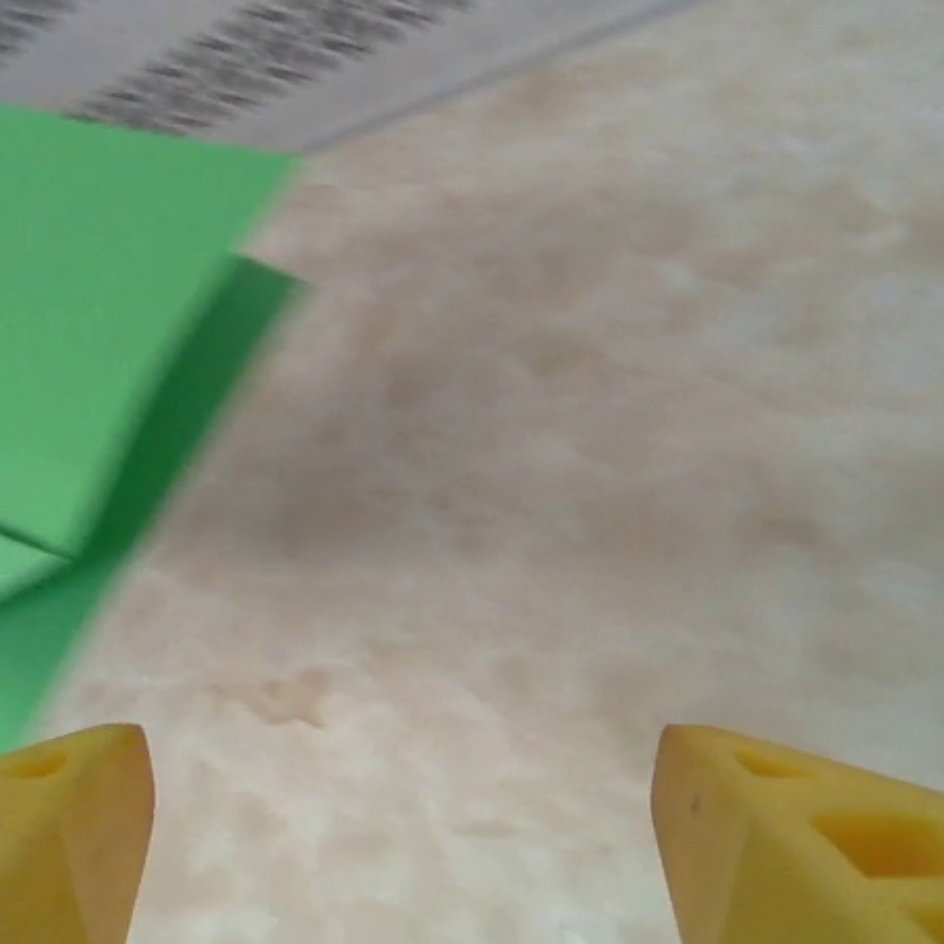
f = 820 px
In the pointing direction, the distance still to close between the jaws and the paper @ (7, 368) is 9.0 centimeters.
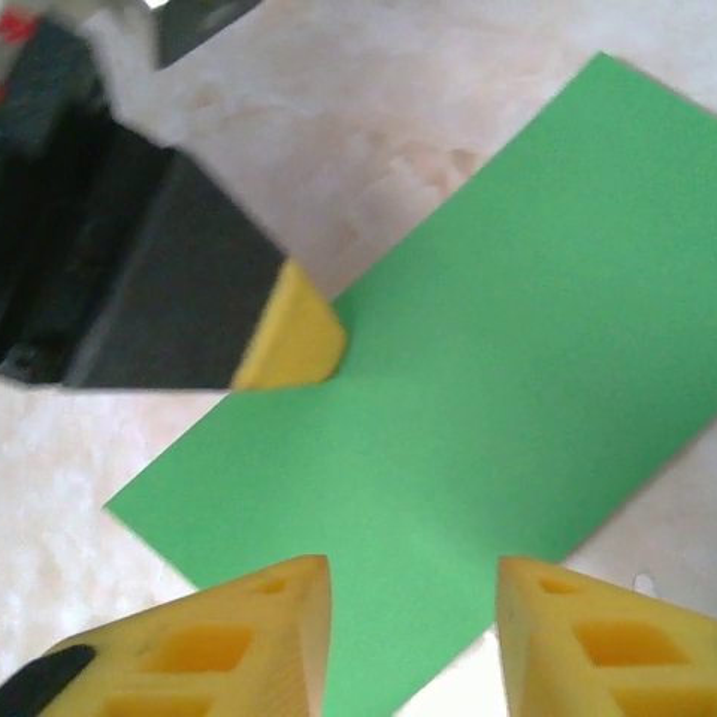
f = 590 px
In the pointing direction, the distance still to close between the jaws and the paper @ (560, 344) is 8.7 centimeters.
